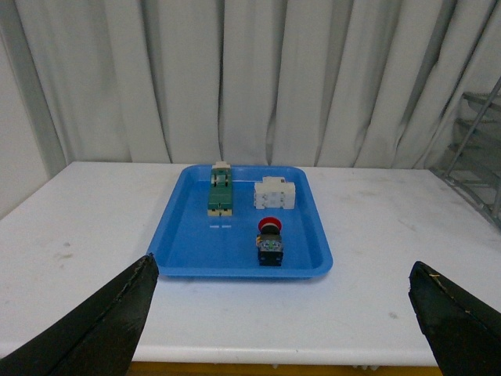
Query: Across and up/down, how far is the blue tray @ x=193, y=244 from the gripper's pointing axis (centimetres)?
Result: 9.9 cm to the left and 25.4 cm down.
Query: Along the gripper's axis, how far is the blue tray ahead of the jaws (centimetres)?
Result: 31.6 cm.
